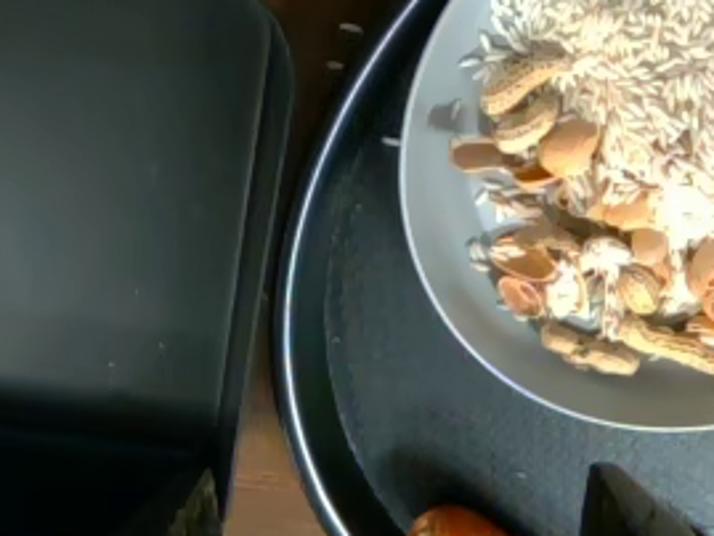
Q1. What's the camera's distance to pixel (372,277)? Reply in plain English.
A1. 281 mm, roughly.

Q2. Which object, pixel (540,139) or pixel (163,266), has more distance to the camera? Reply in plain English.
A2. Pixel (163,266) is further.

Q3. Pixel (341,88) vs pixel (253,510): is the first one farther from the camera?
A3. No

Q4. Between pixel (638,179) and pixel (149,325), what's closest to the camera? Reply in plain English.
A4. Pixel (638,179), it seems.

